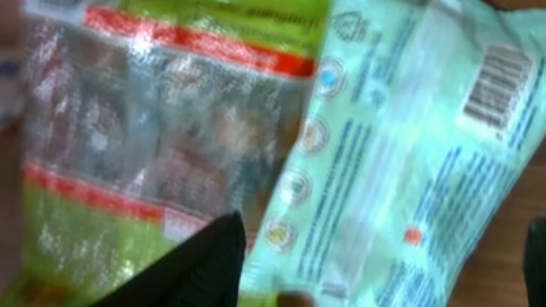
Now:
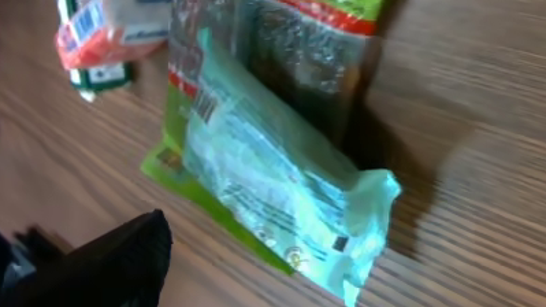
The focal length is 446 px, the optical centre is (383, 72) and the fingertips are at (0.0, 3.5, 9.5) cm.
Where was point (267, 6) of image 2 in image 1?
[173, 59]
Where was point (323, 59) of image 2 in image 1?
[264, 117]
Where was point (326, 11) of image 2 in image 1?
[261, 55]
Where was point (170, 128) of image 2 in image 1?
[35, 246]
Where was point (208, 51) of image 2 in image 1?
[97, 130]
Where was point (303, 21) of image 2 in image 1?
[228, 71]
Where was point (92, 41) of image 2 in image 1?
out of view
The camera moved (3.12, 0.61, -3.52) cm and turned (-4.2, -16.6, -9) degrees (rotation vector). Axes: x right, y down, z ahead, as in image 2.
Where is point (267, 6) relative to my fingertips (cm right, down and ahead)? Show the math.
Match in image 1: (173, 59)
Lens distortion: small
With the camera's turn undone = (173, 59) rotated by (4.2, 16.6, 9) degrees = (321, 8)
Disparity in x = 321 - 267 = 54 px
Pixels from centre = 321 - 383 = -62 px
Depth = (focal length * move right - pixels from centre * move ahead) / disparity = (446 * 3.12 - (-62) * (-3.52)) / 54 = (1391.52 - 218.24) / 54 = 1173.28 / 54 = 21.7 cm
Right of the camera = (x - centre x) * depth / focal length = (267 - 383) * 21.7 / 446 = -5.6 cm
Down from the camera = (y - centre y) * depth / focal length = (6 - 72) * 21.7 / 446 = -3.2 cm
Offset = (right, down, depth) - fingertips = (-5.6, -3.2, 21.7) - (0.0, 3.5, 9.5) = (-5.6, -6.7, 12.2) cm
If I closed now, would that point be between the fingertips? no
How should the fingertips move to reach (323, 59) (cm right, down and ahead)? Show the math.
Match in image 1: (264, 117)
Lens distortion: small
With the camera's turn undone = (264, 117) rotated by (4.2, 16.6, 9) degrees = (393, 75)
Disparity in x = 393 - 323 = 70 px
Pixels from centre = 393 - 383 = 10 px
Depth = (focal length * move right - pixels from centre * move ahead) / disparity = (446 * 3.12 - 10 * (-3.52)) / 70 = (1391.52 - (-35.2)) / 70 = 1426.72 / 70 = 20.4 cm
Right of the camera = (x - centre x) * depth / focal length = (323 - 383) * 20.4 / 446 = -2.7 cm
Down from the camera = (y - centre y) * depth / focal length = (59 - 72) * 20.4 / 446 = -0.6 cm
Offset = (right, down, depth) - fingertips = (-2.7, -0.6, 20.4) - (0.0, 3.5, 9.5) = (-2.7, -4.1, 10.9) cm
If I closed now, would that point be between the fingertips? no
